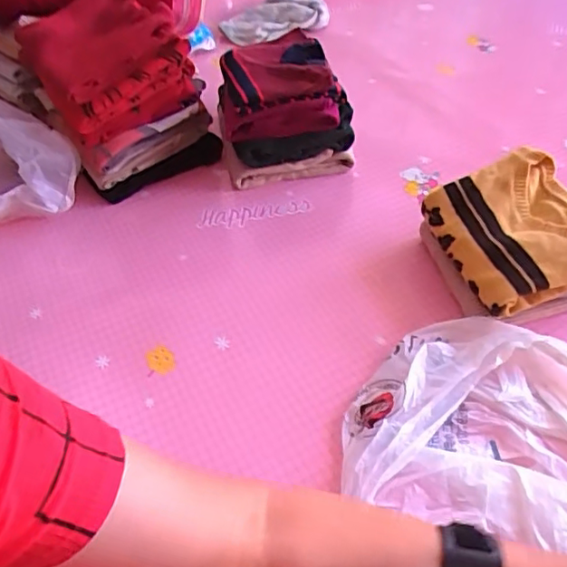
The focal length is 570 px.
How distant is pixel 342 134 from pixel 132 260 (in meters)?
0.424

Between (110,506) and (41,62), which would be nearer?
(110,506)

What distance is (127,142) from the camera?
0.983 m

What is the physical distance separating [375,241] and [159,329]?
37.5cm

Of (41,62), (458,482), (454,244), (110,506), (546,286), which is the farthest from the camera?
(41,62)

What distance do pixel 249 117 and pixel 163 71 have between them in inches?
6.19

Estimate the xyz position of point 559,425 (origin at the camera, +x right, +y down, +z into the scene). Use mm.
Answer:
(326, 167, 660)

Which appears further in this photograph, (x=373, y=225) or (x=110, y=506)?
(x=373, y=225)

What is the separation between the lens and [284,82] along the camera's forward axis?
39.37 inches

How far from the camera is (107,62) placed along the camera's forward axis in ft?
3.001

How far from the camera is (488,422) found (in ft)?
2.226

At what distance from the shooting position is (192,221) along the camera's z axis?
998 millimetres

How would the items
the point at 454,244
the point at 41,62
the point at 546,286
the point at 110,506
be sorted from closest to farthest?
the point at 110,506 → the point at 546,286 → the point at 454,244 → the point at 41,62

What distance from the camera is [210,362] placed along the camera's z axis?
789 millimetres

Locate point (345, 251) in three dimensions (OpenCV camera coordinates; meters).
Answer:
(0.104, -0.054, 0.938)

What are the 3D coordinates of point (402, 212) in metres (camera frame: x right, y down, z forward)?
(0.209, -0.125, 0.986)

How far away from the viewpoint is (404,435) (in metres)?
0.653

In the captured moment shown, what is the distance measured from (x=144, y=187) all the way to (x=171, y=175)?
6.0 centimetres

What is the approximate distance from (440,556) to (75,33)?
967mm

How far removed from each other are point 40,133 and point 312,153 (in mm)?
462

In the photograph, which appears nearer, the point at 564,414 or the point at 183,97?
the point at 564,414

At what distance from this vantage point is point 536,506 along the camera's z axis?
60.5 cm

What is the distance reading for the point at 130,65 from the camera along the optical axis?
2.987ft
